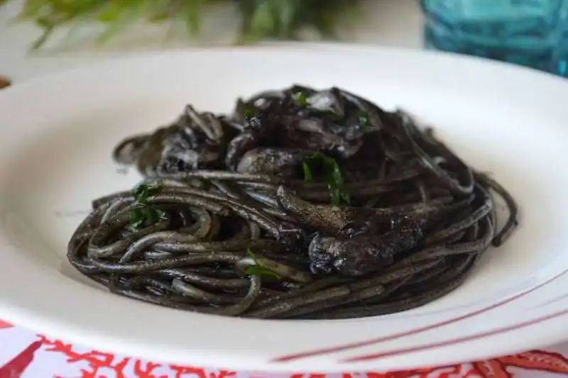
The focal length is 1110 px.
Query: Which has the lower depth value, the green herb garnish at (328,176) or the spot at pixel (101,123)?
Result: green herb garnish at (328,176)
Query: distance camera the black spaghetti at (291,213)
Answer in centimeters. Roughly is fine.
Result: 36
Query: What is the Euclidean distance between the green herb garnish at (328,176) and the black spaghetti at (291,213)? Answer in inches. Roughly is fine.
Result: 1
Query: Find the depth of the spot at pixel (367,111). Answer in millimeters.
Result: 396
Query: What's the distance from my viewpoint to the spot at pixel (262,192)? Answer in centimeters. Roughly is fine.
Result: 37
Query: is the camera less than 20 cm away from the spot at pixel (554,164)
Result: No
